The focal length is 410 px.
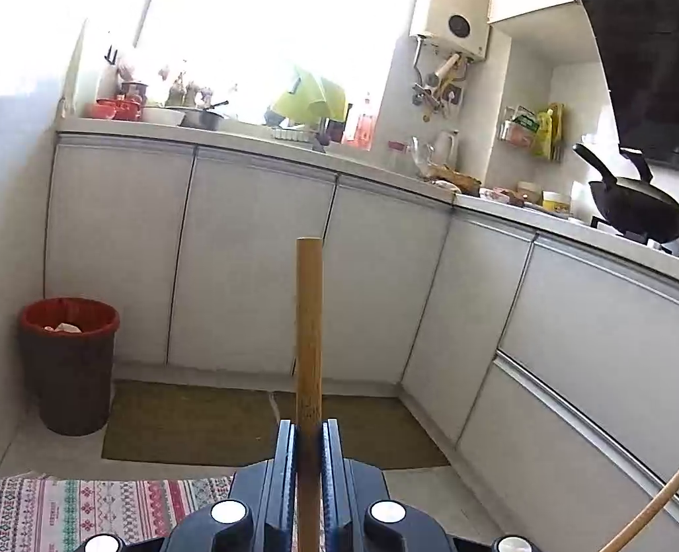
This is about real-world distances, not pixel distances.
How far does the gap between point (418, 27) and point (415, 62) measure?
6.66 inches

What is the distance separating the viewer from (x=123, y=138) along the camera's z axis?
919 millimetres

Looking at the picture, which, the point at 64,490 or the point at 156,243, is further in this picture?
the point at 156,243

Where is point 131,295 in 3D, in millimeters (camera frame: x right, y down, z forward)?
(-577, 40, 1036)

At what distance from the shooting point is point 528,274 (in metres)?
0.941

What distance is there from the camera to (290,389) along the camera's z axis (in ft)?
4.291

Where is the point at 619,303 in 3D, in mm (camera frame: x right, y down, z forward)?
(564, 32, 679)

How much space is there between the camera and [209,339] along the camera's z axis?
115.2cm

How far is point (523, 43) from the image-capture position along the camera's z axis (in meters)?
1.454

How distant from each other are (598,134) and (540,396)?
1104mm

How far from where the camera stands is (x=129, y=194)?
964mm

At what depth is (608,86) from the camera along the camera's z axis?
1.047 metres

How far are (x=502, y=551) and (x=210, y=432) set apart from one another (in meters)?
1.084

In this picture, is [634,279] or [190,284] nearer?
[634,279]

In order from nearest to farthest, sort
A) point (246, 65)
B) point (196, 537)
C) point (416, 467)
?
point (196, 537) → point (416, 467) → point (246, 65)

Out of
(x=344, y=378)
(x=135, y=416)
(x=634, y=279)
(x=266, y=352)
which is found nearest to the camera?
(x=634, y=279)

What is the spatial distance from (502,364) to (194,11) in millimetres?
1747

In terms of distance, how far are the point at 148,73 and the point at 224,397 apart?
1.266m

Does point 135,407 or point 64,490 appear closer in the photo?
point 64,490

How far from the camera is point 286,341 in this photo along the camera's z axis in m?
1.233

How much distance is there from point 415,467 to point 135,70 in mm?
1714

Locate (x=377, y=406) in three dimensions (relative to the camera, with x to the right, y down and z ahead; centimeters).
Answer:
(13.8, 45.0, 137.0)

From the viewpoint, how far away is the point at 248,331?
1.183 meters
